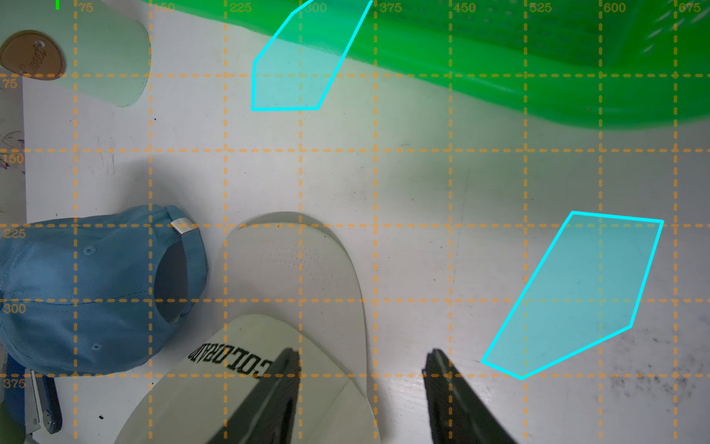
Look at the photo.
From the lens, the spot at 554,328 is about 0.157 m away.
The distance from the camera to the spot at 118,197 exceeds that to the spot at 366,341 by 0.138 m.
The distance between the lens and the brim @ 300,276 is 0.229 m.
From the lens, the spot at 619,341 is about 0.145 m away.
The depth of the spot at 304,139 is 0.225 m.
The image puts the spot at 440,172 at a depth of 0.181 m.
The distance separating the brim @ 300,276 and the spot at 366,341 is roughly 0.078 m.
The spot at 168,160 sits 0.301 m from the camera.
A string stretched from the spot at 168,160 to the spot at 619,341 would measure 0.433 m.
